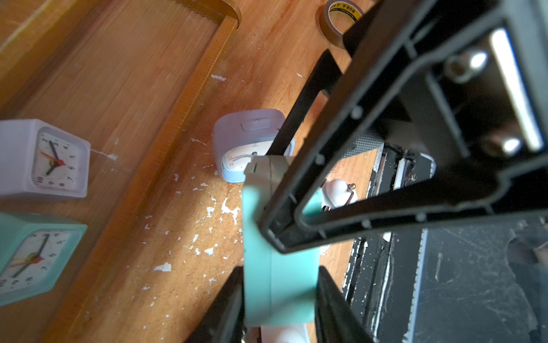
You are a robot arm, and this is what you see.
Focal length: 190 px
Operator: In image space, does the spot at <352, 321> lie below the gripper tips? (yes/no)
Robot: Yes.
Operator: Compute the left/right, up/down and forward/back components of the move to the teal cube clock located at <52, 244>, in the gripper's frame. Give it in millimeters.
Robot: Move 198 millimeters left, 46 millimeters down and 59 millimeters forward.
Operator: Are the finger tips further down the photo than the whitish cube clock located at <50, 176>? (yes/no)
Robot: Yes.
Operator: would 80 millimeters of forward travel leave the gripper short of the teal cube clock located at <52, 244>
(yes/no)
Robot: no
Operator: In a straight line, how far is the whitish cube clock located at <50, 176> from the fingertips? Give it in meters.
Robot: 0.22 meters, roughly.
